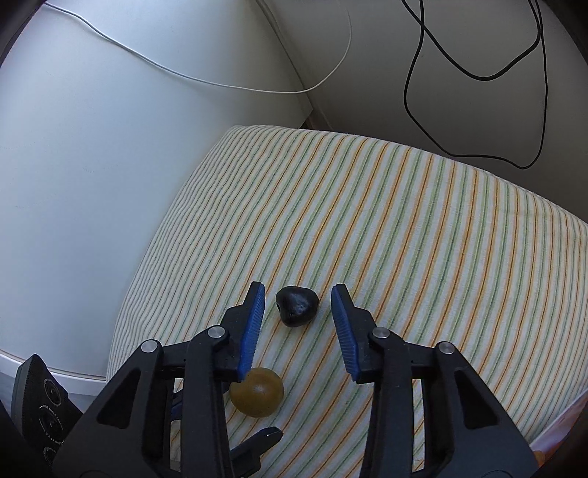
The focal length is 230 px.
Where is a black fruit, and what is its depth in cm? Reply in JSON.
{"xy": [297, 304], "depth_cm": 12.0}
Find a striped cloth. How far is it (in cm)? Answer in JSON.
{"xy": [448, 251], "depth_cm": 11.0}
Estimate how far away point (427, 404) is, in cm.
5.1
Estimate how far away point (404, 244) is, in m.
0.12
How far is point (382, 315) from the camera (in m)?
0.11
